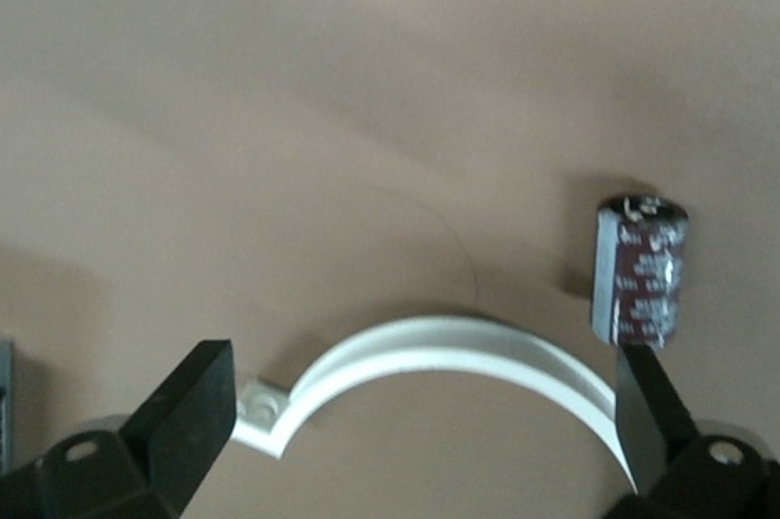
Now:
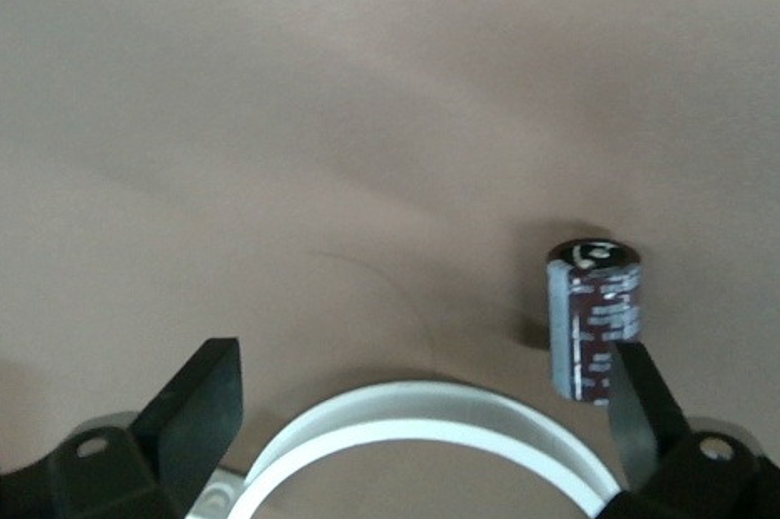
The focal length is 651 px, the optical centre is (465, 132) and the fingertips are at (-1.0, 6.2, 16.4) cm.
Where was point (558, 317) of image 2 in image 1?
[604, 263]
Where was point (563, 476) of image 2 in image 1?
[593, 415]
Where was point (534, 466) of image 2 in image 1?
[567, 403]
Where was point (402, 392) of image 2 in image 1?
[444, 326]
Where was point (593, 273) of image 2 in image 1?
[642, 225]
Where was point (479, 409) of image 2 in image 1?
[516, 347]
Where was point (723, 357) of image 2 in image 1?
[757, 319]
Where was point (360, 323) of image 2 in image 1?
[410, 258]
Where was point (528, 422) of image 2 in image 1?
[561, 364]
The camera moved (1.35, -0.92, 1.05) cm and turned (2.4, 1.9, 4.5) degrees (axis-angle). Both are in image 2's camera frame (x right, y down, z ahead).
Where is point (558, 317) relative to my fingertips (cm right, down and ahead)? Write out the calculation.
In image 1: (604, 263)
Lens distortion: small
With the camera's turn undone = (604, 263) rotated by (-2.4, -1.9, -4.5) degrees = (594, 280)
Shift in y = 280 - 317 = -37 px
Pixels from centre = 280 - 132 = 148 px
Depth = (focal length * move down - pixels from centre * move ahead) / shift = (651 * (-0.92) - 148 * 1.05) / (-37) = (-598.92 - 155.4) / (-37) = -754.32 / (-37) = 20.4 cm
Right of the camera = (x - centre x) * depth / focal length = (558 - 465) * 20.4 / 651 = 2.9 cm
Down from the camera = (y - centre y) * depth / focal length = (317 - 132) * 20.4 / 651 = 5.8 cm
Offset = (right, down, depth) - fingertips = (2.9, 5.8, 20.4) - (-1.0, 6.2, 16.4) = (3.9, -0.4, 4.0) cm
Would closing now pinch that exact spot? no
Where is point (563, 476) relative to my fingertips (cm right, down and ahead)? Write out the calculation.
In image 1: (593, 415)
Lens distortion: small
With the camera's turn undone = (593, 415) rotated by (-2.4, -1.9, -4.5) degrees = (596, 436)
Shift in y = 436 - 476 = -40 px
Pixels from centre = 436 - 132 = 304 px
Depth = (focal length * move down - pixels from centre * move ahead) / shift = (651 * (-0.92) - 304 * 1.05) / (-40) = (-598.92 - 319.2) / (-40) = -918.12 / (-40) = 23.0 cm
Right of the camera = (x - centre x) * depth / focal length = (563 - 465) * 23.0 / 651 = 3.5 cm
Down from the camera = (y - centre y) * depth / focal length = (476 - 132) * 23.0 / 651 = 12.2 cm
Offset = (right, down, depth) - fingertips = (3.5, 12.2, 23.0) - (-1.0, 6.2, 16.4) = (4.5, 6.0, 6.6) cm
Would closing now pinch that exact spot? no
